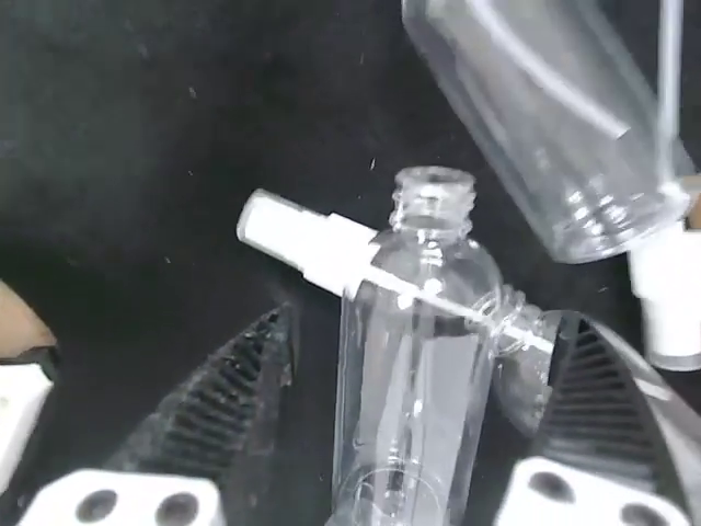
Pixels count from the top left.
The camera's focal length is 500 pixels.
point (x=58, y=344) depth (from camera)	17.0 centimeters
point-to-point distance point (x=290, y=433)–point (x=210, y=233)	7.4 centimeters
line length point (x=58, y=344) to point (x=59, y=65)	9.1 centimeters
